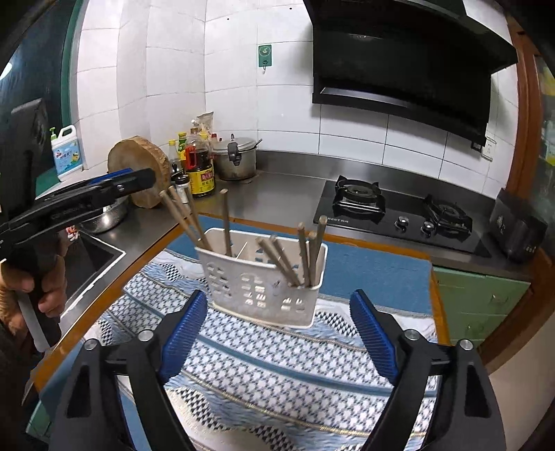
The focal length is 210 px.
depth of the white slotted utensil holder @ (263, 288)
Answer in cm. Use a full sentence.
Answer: The distance between the lens and the white slotted utensil holder @ (263, 288) is 30.8 centimeters.
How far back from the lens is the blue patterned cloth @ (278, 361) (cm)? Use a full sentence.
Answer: The camera is separated from the blue patterned cloth @ (278, 361) by 29.6 centimeters.
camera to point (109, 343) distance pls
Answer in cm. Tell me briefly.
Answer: The distance between the lens and point (109, 343) is 28.3 centimeters.
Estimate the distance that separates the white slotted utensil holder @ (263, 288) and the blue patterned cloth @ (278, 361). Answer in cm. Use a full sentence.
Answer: A string stretched from the white slotted utensil holder @ (263, 288) to the blue patterned cloth @ (278, 361) would measure 12.4 centimeters.
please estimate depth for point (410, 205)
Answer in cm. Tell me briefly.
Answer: Looking through the camera, point (410, 205) is about 81.9 centimeters away.
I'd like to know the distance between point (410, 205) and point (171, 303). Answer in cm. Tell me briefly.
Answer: The distance separating point (410, 205) and point (171, 303) is roughly 96.5 centimeters.
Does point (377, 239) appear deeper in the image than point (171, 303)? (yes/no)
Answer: yes
